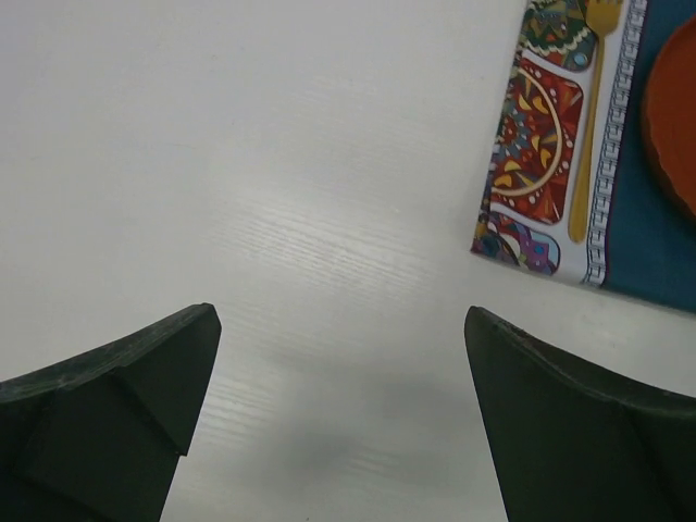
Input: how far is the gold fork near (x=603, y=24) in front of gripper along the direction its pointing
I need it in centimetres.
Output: 23.8 centimetres
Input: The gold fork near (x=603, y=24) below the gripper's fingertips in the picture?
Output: no
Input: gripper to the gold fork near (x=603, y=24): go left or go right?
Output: right
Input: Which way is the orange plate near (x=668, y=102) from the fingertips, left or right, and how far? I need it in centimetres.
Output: right 21.7 centimetres
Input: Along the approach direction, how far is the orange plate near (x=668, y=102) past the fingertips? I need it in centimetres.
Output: 18.8 centimetres
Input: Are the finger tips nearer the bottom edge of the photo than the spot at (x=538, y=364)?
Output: no
